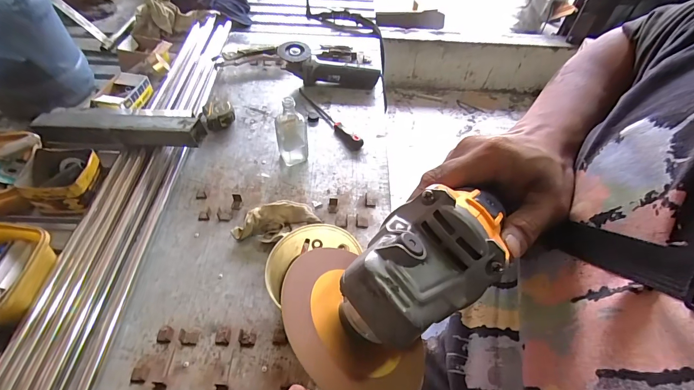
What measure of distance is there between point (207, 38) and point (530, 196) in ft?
4.355

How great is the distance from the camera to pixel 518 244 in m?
0.231

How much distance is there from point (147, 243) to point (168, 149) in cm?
25.5

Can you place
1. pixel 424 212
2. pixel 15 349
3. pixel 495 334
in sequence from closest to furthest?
1. pixel 424 212
2. pixel 495 334
3. pixel 15 349

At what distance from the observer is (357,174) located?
0.856m

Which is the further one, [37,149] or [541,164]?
[37,149]

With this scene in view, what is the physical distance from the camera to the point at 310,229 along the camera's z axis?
2.069 ft

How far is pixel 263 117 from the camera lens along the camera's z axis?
3.202 ft

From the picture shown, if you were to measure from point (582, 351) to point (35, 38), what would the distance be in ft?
3.818

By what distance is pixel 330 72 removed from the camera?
1027 millimetres

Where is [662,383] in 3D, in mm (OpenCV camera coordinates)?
(154, 92, 171)

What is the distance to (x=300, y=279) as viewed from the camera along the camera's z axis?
21.4 cm

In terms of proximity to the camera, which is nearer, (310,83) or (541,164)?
(541,164)

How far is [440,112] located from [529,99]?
22.26 inches

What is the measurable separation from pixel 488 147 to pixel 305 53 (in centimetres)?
87.2

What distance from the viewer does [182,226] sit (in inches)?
29.56

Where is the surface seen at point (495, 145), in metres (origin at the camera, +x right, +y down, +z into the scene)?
(0.107, -0.036, 0.253)

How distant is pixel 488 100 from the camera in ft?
7.567

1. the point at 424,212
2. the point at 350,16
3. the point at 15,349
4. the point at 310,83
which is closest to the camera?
the point at 424,212

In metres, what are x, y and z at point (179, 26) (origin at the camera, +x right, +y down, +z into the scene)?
(-0.580, -0.585, 1.204)

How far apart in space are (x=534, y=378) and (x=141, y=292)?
66.3cm

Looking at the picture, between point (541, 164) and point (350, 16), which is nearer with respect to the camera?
point (541, 164)

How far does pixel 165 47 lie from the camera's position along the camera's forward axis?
1035 millimetres
